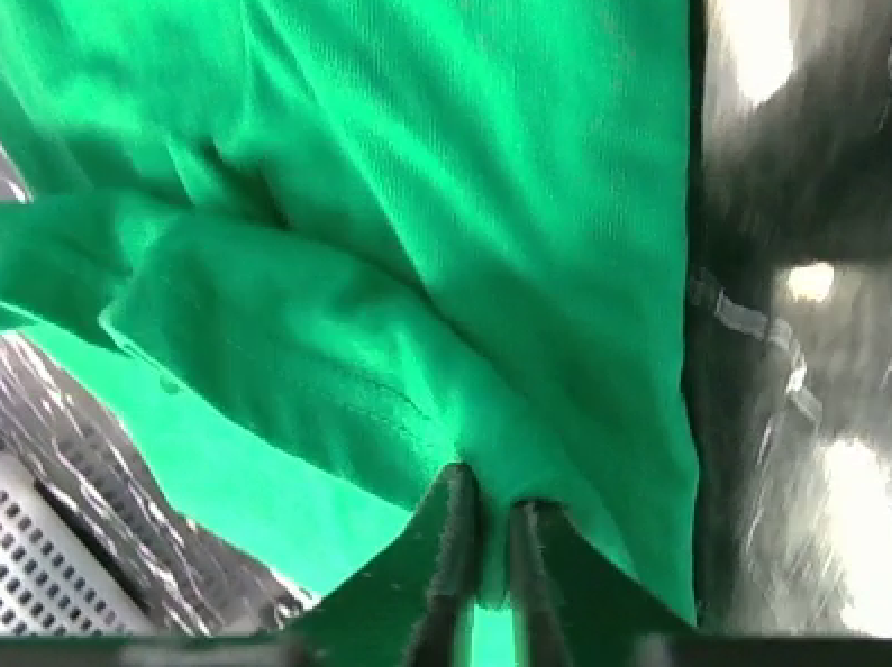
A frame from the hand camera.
Query: How far is the green t-shirt at 403,88 from where the fingertips are?
Result: 6.6 centimeters in a straight line.
